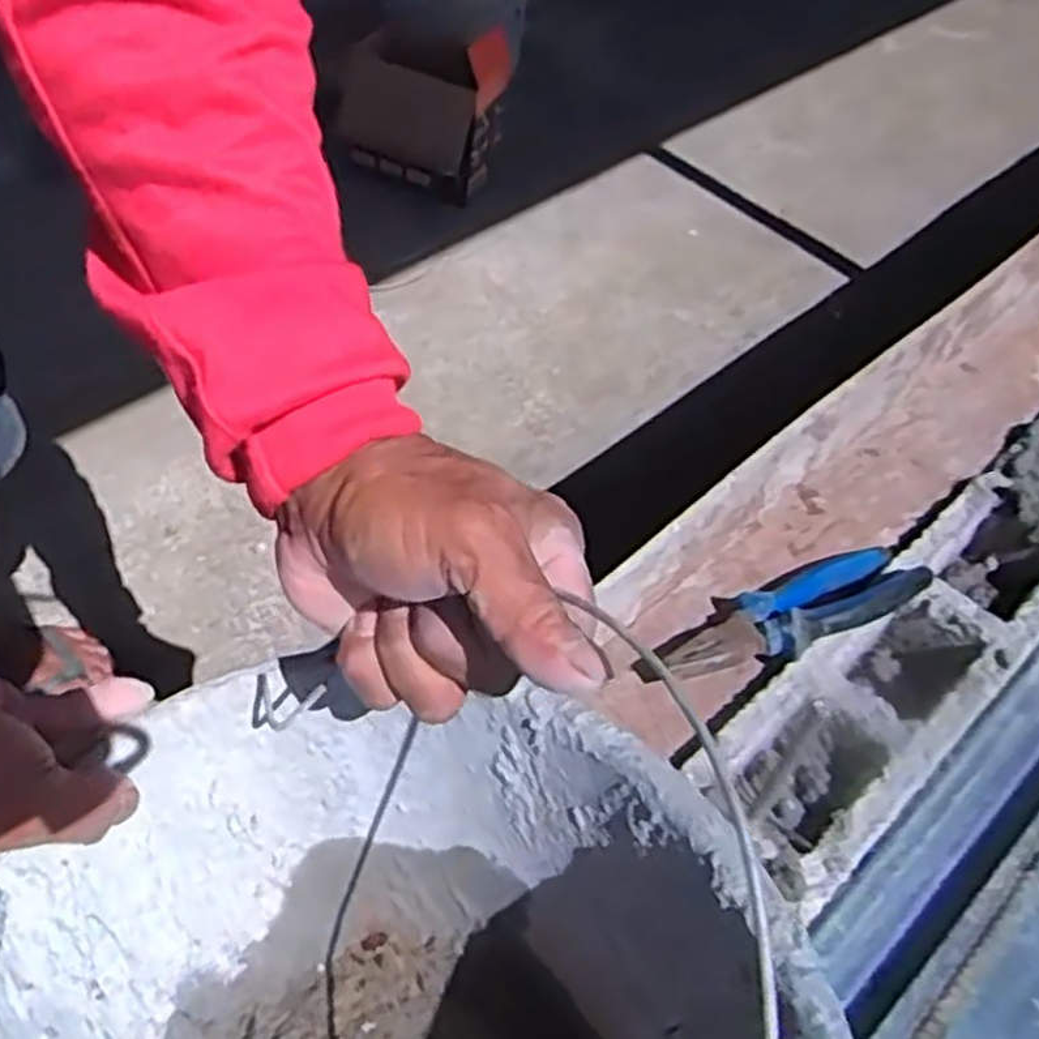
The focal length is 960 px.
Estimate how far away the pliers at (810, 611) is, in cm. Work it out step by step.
Edge pixels: (665, 664), (926, 567)
Real span across the line of sight ≈ 17.3 cm
Span in the image = √((926 − 665)² + (664 − 567)²) = 278 px
Distance from the camera = focal length × real span / span in the image = 960 × 17.3 / 278 = 59.7 cm
